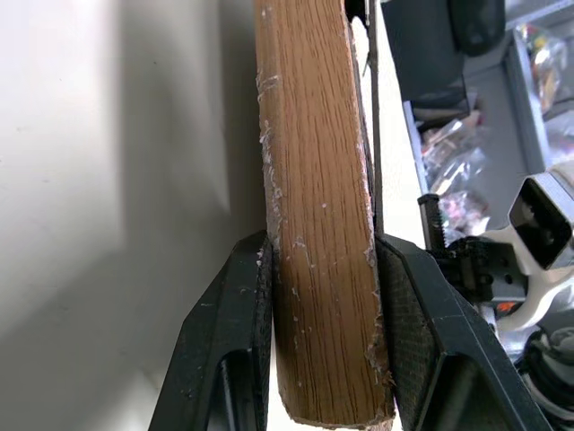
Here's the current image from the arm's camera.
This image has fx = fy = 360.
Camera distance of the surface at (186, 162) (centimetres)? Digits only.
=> 10.5
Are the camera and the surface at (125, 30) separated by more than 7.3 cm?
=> yes
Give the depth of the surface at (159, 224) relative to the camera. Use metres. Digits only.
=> 0.092
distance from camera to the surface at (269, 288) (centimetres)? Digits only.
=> 8.1
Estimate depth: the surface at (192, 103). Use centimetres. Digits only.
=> 11.3
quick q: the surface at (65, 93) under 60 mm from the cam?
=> no
